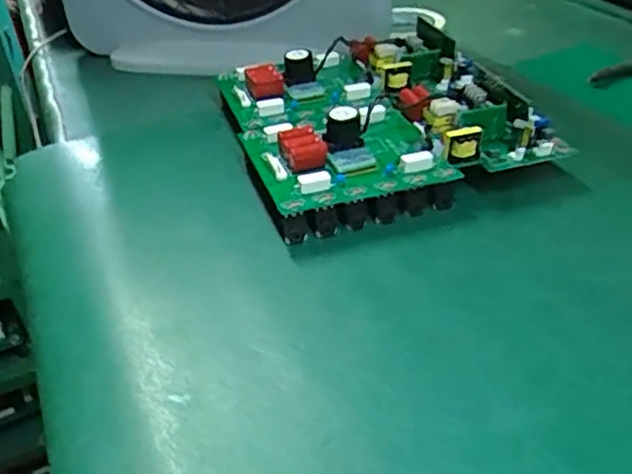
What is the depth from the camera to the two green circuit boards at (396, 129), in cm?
53.6
